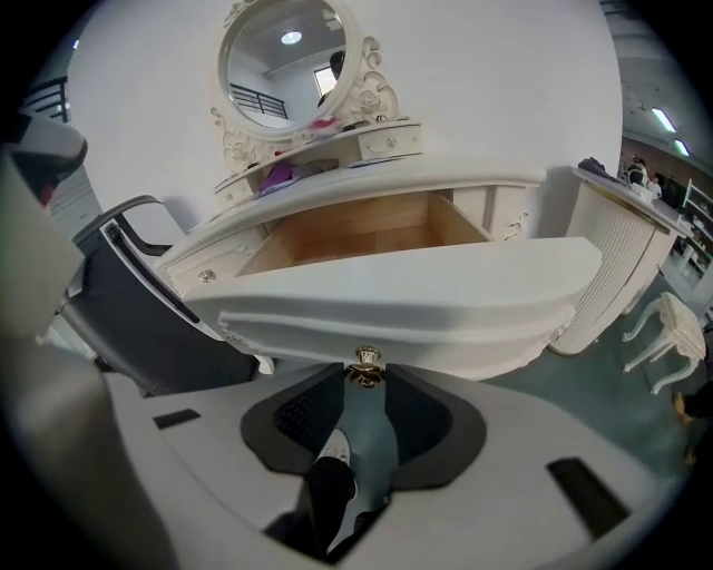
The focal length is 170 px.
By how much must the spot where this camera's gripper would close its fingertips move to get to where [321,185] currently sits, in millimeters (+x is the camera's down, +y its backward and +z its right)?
(-189, -104, -46)

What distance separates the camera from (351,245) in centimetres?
33.4

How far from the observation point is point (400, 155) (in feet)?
1.227

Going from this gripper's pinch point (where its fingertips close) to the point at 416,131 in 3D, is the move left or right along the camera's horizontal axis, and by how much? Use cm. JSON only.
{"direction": "right", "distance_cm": 15.2}

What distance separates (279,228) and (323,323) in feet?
0.843

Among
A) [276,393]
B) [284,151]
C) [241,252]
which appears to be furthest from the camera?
[284,151]

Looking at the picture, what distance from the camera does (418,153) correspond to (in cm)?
37.2

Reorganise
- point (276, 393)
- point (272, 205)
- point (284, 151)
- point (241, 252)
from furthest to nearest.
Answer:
point (284, 151) → point (241, 252) → point (272, 205) → point (276, 393)

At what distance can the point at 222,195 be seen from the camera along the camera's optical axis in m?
0.458

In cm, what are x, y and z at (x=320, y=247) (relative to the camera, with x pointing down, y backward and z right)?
(-7.7, -35.2, -8.5)

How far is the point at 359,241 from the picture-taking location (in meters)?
0.342

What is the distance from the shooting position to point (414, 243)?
29.9 cm

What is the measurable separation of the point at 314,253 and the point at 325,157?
347mm

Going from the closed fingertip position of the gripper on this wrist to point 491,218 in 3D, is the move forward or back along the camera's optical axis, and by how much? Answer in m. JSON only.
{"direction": "forward", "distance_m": 0.115}

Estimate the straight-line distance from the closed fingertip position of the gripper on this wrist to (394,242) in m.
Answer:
0.258

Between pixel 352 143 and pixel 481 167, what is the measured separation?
1.315 ft

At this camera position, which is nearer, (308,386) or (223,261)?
(308,386)

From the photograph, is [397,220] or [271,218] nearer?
[271,218]

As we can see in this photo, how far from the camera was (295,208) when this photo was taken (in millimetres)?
225

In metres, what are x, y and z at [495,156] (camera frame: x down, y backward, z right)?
(-0.456, -0.419, 0.485)

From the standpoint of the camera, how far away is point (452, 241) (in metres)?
0.219

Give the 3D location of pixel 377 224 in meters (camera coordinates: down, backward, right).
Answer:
(-0.127, -0.350, 0.037)

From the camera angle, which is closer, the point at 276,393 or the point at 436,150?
the point at 276,393

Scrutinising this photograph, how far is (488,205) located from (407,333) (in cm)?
25.6

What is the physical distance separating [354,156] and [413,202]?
0.295 meters

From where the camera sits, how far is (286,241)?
31.1cm

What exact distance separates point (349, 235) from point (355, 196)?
0.166 m
